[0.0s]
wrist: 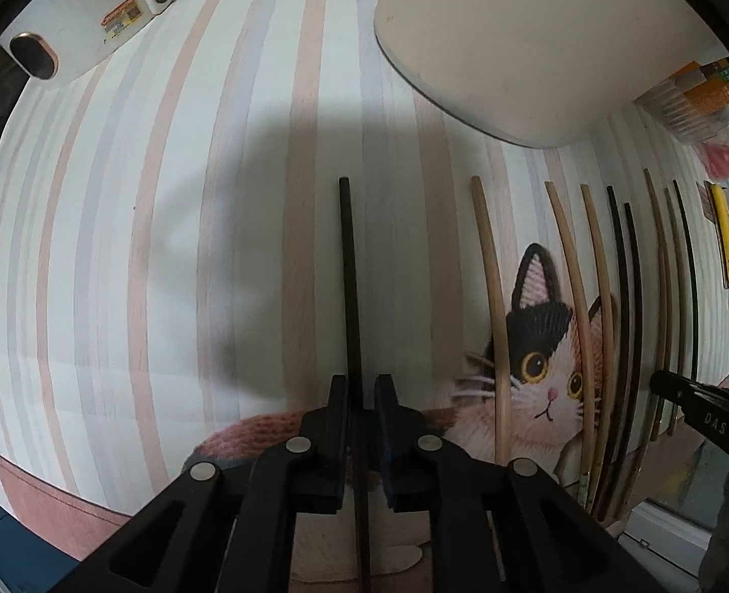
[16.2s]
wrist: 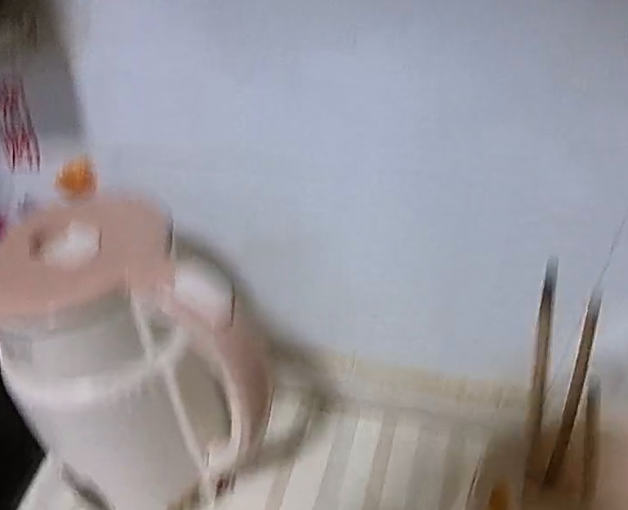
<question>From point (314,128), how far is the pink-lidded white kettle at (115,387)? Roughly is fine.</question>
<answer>About 20 cm.</answer>
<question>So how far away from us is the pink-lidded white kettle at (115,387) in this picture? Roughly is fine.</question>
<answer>It's 29 cm away.</answer>
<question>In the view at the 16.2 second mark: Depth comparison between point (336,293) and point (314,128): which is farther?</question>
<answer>My answer is point (336,293).</answer>
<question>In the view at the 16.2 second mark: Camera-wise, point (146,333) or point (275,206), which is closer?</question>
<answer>Point (146,333).</answer>
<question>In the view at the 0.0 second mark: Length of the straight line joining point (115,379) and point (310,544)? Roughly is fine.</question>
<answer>Best guess: 13 cm.</answer>
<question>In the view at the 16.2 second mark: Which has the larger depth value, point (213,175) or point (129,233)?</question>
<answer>It would be point (213,175).</answer>
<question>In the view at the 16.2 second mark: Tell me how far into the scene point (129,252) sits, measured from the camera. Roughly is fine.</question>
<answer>Its depth is about 29 cm.</answer>
